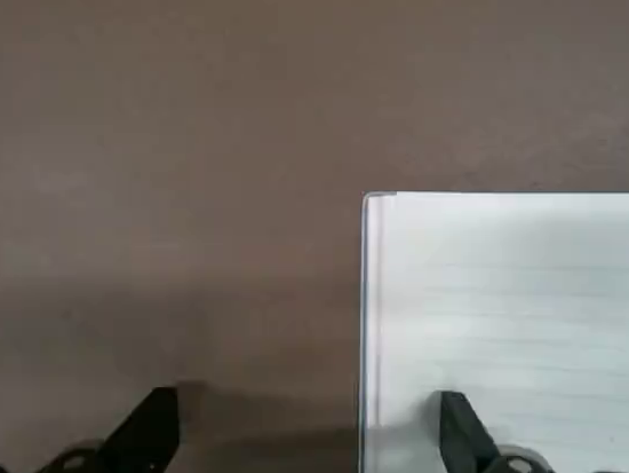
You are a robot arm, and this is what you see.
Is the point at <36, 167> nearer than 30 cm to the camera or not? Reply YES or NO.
YES.

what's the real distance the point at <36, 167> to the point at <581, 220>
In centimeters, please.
18.6 cm.

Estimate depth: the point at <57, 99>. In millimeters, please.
160 mm.

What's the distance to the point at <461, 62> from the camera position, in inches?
5.9 in.

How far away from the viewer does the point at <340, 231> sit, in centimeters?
15.1 cm.

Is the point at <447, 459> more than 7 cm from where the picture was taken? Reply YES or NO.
YES.

